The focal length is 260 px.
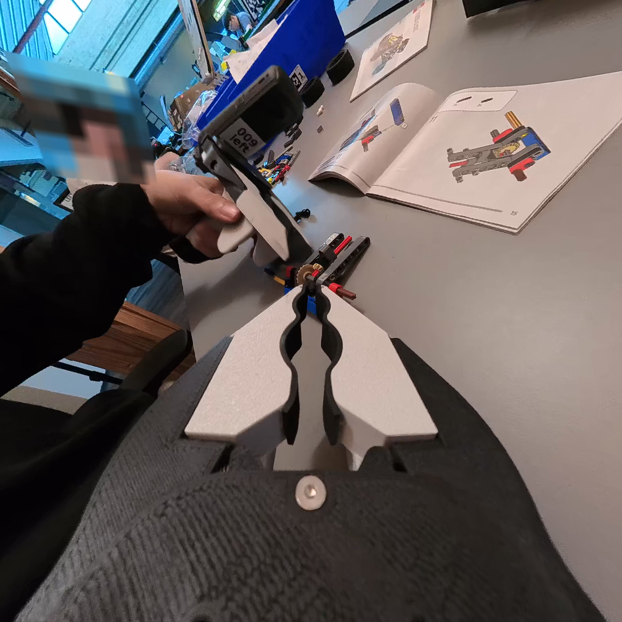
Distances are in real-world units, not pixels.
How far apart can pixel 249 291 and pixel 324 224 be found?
111 millimetres

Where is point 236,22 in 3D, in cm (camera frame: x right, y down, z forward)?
(-112.0, -437.1, 394.9)

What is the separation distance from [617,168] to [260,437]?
0.634ft

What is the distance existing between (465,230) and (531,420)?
108 millimetres

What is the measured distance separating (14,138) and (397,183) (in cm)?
731.3

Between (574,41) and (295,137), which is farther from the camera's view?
(295,137)

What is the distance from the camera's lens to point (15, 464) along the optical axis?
20.9 centimetres

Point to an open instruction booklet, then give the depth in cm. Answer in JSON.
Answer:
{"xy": [471, 151], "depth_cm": 18.2}

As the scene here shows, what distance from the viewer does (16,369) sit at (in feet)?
0.985

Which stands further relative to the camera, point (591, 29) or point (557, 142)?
point (591, 29)

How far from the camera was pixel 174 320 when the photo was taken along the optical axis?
8.402 feet

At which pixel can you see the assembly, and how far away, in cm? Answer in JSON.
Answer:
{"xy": [333, 259], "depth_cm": 21.3}

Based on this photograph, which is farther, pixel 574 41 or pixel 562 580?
pixel 574 41

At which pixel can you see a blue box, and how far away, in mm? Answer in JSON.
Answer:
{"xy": [296, 50], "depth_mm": 486}

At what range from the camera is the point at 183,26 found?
14.436 ft

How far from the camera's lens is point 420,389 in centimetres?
7.5

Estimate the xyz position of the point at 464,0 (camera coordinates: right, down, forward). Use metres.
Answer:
(0.150, -0.304, 0.256)

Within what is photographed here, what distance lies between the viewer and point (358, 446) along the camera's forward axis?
0.070 meters

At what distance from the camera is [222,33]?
13.464 ft

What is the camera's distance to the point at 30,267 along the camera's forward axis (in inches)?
10.89
